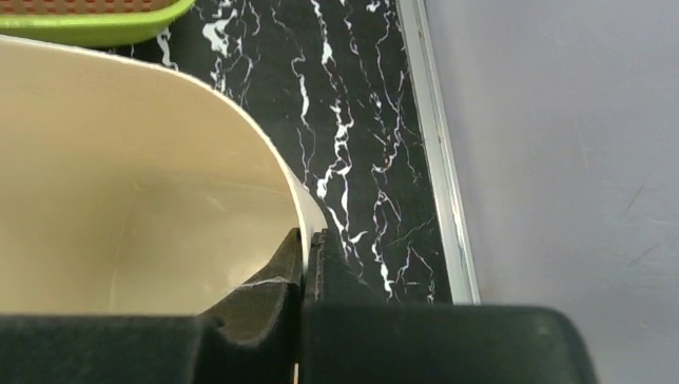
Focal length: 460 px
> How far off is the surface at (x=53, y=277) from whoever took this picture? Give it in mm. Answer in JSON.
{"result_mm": 220}
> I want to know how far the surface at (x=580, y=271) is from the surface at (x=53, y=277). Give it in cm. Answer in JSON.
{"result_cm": 43.8}
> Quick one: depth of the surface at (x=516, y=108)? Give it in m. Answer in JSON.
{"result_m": 0.507}
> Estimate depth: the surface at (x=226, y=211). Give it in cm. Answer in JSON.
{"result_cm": 22.6}
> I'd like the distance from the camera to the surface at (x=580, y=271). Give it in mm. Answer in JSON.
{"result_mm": 445}
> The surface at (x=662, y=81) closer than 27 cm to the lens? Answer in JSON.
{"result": false}
